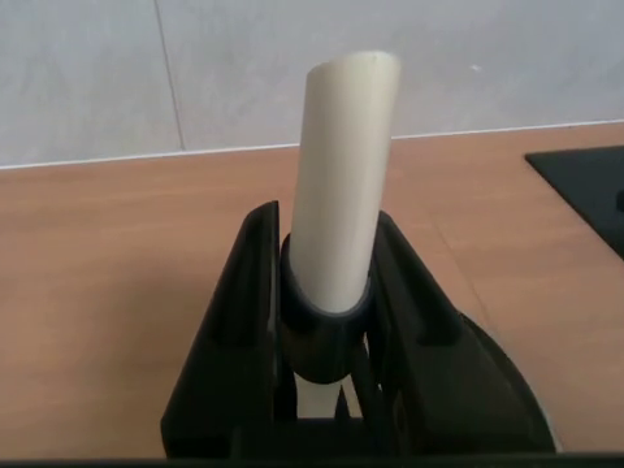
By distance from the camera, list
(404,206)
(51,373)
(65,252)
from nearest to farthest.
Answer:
(51,373) → (65,252) → (404,206)

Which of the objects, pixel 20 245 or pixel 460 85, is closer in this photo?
pixel 20 245

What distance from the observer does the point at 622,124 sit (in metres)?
0.80

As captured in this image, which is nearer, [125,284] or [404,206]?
[125,284]

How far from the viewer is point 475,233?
0.54 m

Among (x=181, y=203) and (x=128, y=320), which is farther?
(x=181, y=203)

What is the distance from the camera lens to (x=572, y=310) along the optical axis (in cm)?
46.7

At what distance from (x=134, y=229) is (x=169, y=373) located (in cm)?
19.4

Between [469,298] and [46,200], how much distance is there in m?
0.51

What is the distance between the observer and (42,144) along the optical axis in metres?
0.58

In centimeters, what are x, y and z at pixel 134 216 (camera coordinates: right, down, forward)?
(-21.5, -2.1, 49.9)

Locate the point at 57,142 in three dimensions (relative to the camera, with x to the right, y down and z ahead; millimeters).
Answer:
(-366, -132, 584)

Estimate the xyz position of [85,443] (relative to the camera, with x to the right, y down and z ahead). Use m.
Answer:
(-0.178, 0.165, 0.315)

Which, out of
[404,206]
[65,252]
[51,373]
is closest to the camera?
[51,373]

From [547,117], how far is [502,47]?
7.67 inches

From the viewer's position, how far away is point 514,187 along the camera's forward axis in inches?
24.32

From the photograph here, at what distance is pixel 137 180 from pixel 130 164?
37 millimetres

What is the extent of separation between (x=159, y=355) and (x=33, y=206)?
278 millimetres

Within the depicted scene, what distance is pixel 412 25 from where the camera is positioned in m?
0.58

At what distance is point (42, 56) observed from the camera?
50.3 cm

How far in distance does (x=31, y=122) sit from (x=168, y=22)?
242 millimetres

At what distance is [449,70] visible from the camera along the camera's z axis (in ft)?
2.13

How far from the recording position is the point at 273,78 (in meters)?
0.59
